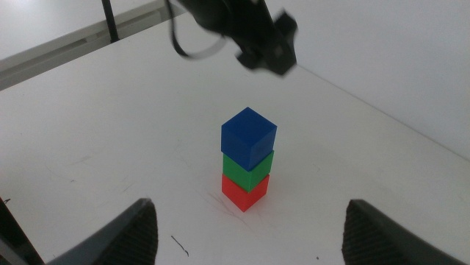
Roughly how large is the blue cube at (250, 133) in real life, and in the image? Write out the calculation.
Physical span ≈ 6.8 cm
Edge pixels: (231, 158), (263, 117)
Span in pixels = √((263 − 231)² + (158 − 117)²) = 52 px
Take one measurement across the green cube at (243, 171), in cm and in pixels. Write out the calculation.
Physical span ≈ 6.5 cm
Edge pixels: (224, 173), (270, 170)
Span in pixels = √((270 − 224)² + (173 − 170)²) = 46 px
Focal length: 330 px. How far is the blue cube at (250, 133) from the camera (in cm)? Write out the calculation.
Depth = focal length × physical span / span in pixels = 330 × 6.8 / 52 = 43.2 cm
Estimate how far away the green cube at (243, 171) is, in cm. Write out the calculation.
Depth = focal length × physical span / span in pixels = 330 × 6.5 / 46 = 46.6 cm
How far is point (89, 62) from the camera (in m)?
0.719
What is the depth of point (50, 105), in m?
0.630
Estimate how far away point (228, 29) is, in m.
0.267
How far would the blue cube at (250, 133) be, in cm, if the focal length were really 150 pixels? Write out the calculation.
Depth = focal length × physical span / span in pixels = 150 × 6.8 / 52 = 19.6 cm
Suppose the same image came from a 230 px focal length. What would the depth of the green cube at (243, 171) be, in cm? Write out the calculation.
Depth = focal length × physical span / span in pixels = 230 × 6.5 / 46 = 32.5 cm
